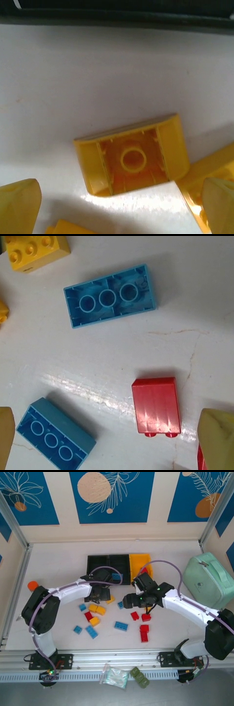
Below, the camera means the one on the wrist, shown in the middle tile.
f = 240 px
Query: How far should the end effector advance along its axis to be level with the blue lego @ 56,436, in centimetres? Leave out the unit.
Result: 6.9
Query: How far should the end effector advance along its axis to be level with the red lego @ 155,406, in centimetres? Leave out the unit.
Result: 6.3
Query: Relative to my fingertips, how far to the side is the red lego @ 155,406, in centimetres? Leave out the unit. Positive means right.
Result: +3.6
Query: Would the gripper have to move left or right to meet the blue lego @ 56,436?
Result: left
